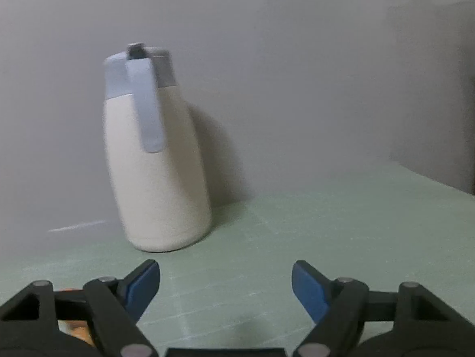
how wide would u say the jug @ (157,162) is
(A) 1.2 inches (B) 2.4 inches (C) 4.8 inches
(C)
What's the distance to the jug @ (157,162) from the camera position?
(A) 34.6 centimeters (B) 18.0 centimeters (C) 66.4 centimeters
(A)
